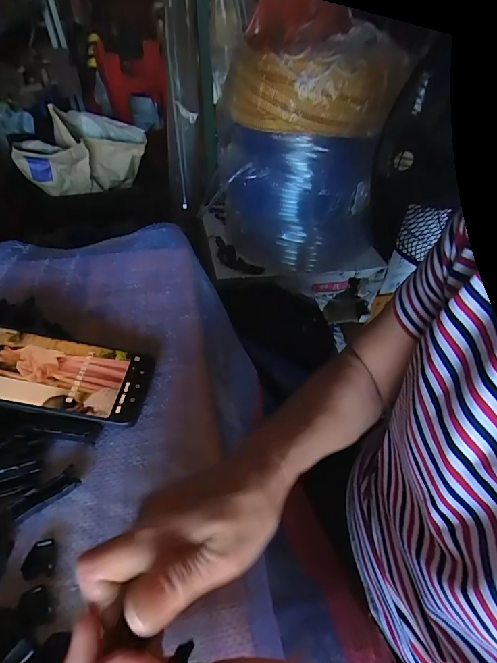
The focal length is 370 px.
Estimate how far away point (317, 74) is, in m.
0.666
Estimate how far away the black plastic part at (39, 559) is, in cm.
26.1
